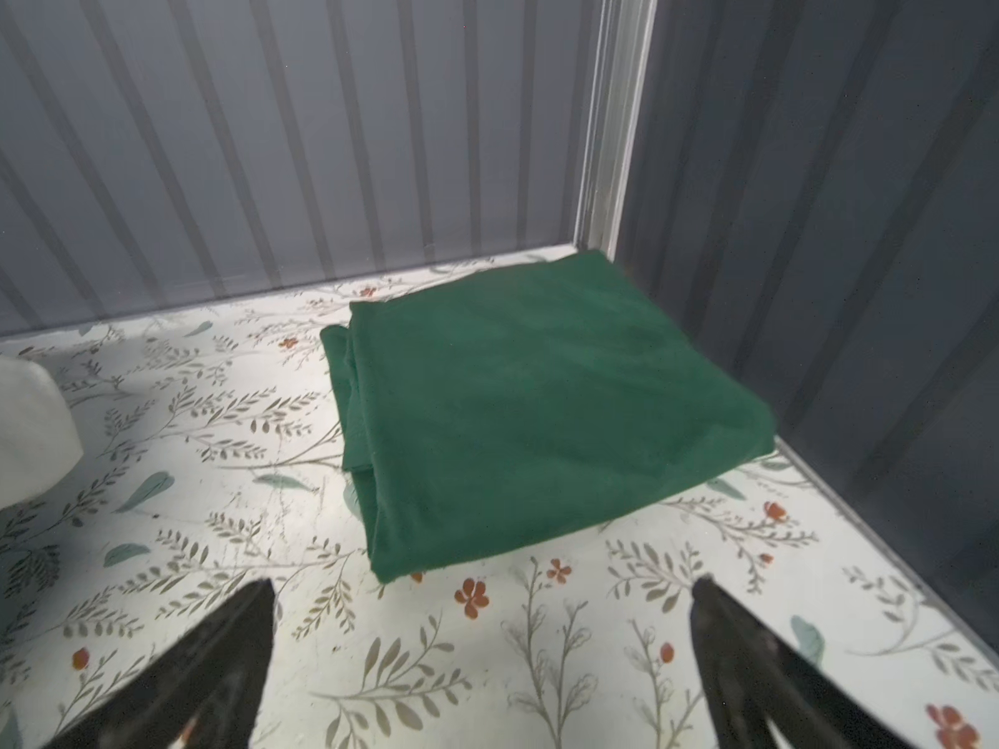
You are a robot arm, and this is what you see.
finger-to-bare floral table cover at (x=534, y=646) gap: 122mm
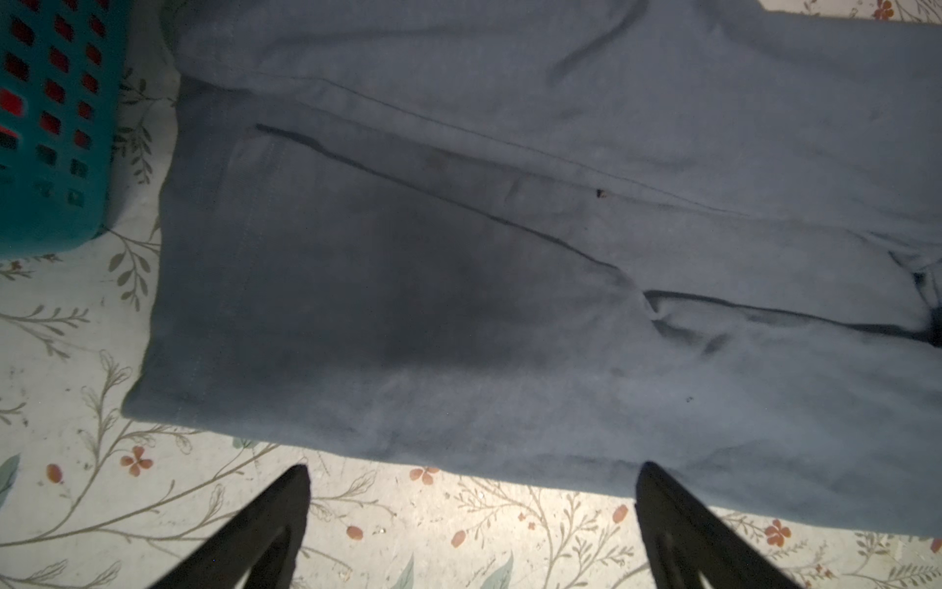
finger-to-bare floral table cover at (x=116, y=492) gap: 171mm
